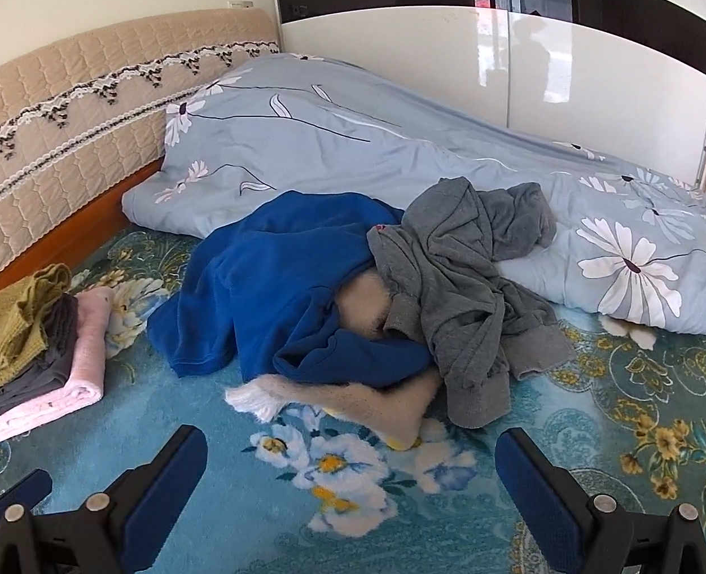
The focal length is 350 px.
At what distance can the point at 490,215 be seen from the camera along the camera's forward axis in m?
0.481

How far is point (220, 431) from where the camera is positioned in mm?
334

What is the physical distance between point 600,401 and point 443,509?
8.74 inches

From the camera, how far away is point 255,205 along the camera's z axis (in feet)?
2.140

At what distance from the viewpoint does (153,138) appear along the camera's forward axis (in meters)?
0.822

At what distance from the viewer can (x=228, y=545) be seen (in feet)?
0.764

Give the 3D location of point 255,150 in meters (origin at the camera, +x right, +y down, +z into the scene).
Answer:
(-0.214, -0.310, 0.715)

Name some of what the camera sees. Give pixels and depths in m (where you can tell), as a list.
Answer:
- beige fuzzy garment (387, 397): 0.271 m
- white wardrobe (595, 69)
- pale blue flowered duvet (341, 153): 0.710 m

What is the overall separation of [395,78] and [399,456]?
1.548m

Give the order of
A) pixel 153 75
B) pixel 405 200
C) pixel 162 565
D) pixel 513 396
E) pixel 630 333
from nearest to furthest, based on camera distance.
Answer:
1. pixel 162 565
2. pixel 513 396
3. pixel 630 333
4. pixel 405 200
5. pixel 153 75

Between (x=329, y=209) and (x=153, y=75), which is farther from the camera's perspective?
(x=153, y=75)

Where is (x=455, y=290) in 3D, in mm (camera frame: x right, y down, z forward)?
(109, 2, 361)

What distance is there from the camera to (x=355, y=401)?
0.254 meters

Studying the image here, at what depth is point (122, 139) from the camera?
73.2 centimetres

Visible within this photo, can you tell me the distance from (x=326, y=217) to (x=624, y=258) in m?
0.462

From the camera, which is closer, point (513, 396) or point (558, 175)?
point (513, 396)

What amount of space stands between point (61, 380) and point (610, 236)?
0.861 meters

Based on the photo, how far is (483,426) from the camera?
1.019ft
